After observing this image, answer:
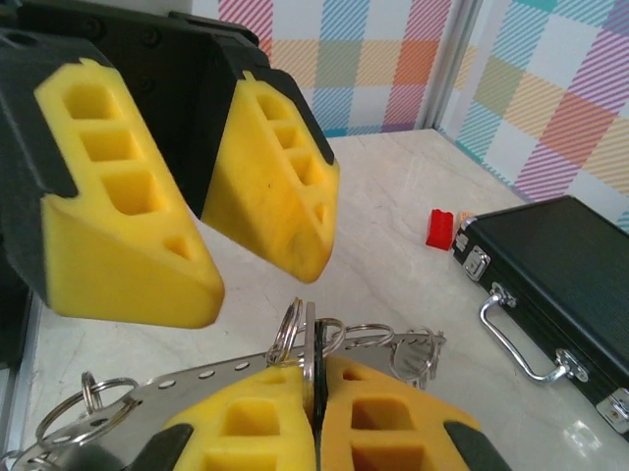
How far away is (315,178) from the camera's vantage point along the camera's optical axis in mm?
119

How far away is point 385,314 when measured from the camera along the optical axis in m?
0.440

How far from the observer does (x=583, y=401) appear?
0.381 meters

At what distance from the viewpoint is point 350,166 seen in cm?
67.5

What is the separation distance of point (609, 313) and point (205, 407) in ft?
1.485

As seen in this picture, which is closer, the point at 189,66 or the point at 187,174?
the point at 189,66

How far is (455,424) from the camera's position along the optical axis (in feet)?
0.204

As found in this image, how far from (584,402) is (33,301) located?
57.1 cm

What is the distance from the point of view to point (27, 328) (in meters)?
0.378

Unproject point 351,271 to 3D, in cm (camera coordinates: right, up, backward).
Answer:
(5.2, -4.3, -48.5)

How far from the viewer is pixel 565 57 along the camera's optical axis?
58.8 centimetres

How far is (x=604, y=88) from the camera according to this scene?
54.4 cm

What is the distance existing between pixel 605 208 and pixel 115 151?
26.85 inches

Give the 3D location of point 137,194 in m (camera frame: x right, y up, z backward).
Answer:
(-0.038, 0.009, -0.084)

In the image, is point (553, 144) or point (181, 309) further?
point (553, 144)

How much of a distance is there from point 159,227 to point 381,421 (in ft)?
0.191

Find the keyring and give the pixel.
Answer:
(90,394)

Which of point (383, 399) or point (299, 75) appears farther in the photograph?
point (299, 75)
